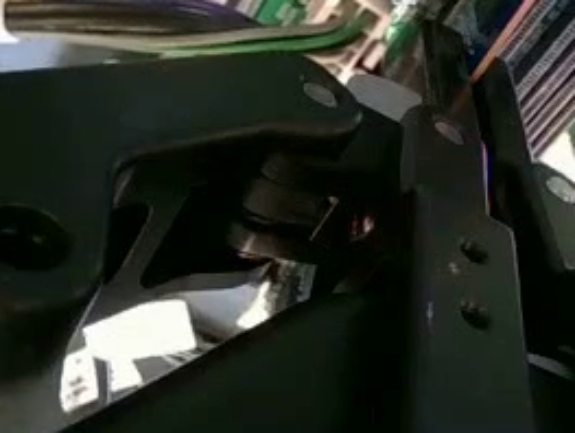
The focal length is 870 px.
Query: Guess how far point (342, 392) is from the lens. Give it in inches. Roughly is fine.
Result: 3 in
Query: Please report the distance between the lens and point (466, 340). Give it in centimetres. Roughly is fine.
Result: 8 cm
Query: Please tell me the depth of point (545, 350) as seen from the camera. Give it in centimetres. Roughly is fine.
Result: 10 cm
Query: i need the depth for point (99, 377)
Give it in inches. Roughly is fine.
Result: 8 in
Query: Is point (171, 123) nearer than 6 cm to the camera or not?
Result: No
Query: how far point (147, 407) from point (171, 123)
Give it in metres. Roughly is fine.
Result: 0.03 m
